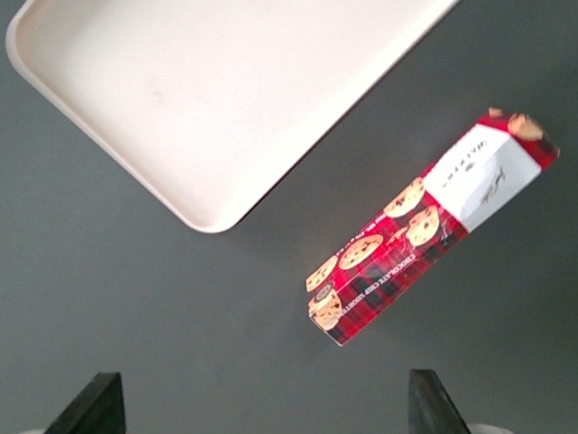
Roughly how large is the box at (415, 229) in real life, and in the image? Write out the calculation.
Real size ≈ 24.0 cm
Opposite edges: (313, 321), (535, 123)
Size in the image = √((535 - 313)² + (321 - 123)²) = 297 px
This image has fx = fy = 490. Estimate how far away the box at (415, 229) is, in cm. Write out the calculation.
Distance from the camera = focal length · real size / size in the image = 490 · 24.0 / 297 = 39.6 cm
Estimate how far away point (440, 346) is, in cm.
51.1
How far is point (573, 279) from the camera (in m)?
0.49
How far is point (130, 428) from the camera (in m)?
0.55
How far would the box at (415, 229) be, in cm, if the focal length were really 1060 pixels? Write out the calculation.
Distance from the camera = focal length · real size / size in the image = 1060 · 24.0 / 297 = 85.7 cm
